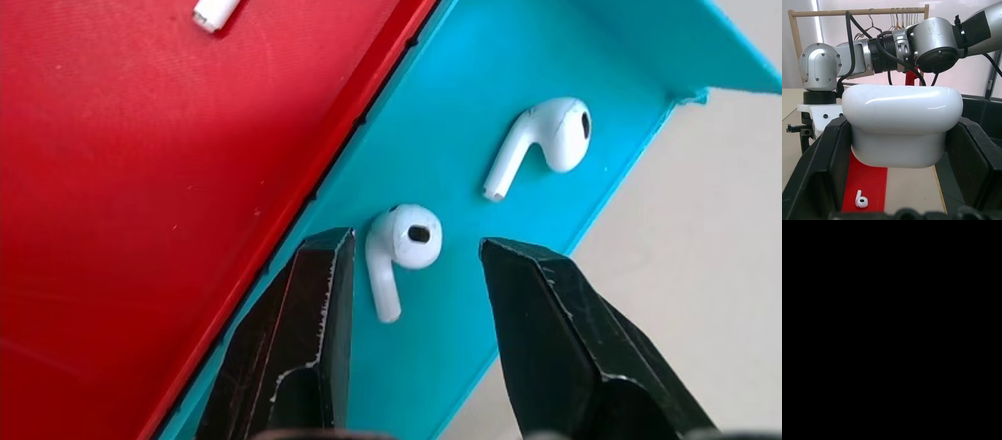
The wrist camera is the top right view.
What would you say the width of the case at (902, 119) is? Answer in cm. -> 4.5 centimetres.
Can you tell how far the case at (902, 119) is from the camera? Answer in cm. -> 7.7 centimetres.
